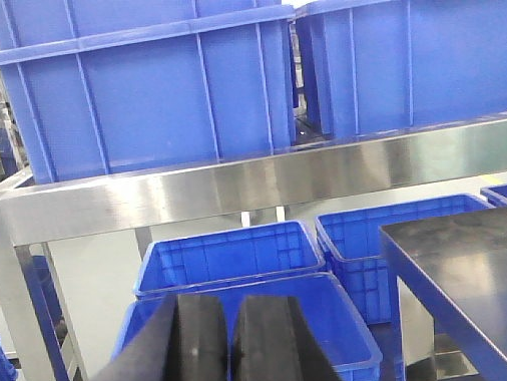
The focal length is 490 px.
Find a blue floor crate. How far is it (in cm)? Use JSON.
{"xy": [280, 250], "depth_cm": 134.8}
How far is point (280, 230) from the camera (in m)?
1.333
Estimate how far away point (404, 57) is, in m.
0.573
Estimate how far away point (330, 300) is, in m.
0.996
